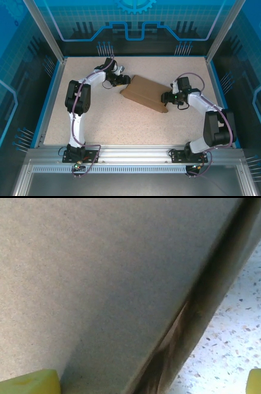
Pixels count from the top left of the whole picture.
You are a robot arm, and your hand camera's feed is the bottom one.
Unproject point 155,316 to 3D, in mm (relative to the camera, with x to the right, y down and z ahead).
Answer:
(9, 8, 89)

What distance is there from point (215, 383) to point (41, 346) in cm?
10.1

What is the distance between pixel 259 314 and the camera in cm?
12.8

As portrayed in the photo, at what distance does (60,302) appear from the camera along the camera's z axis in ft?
0.325

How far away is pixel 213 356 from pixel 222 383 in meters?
0.017

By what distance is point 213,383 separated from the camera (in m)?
0.140

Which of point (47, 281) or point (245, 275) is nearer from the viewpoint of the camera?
point (47, 281)

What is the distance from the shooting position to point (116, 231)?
0.091 m

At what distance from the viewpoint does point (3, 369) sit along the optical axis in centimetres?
10.9

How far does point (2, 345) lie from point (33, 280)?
0.107 ft

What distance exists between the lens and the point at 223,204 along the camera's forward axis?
0.264 ft

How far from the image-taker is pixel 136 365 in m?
0.092

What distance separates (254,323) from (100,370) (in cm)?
9.0

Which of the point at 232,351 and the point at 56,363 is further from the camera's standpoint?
the point at 232,351

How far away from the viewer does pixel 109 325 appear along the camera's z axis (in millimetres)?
94

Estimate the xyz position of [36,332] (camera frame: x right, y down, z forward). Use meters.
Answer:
(-0.039, 0.015, 0.103)

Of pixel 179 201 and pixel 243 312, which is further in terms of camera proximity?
pixel 243 312

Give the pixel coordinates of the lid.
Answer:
[94,248]
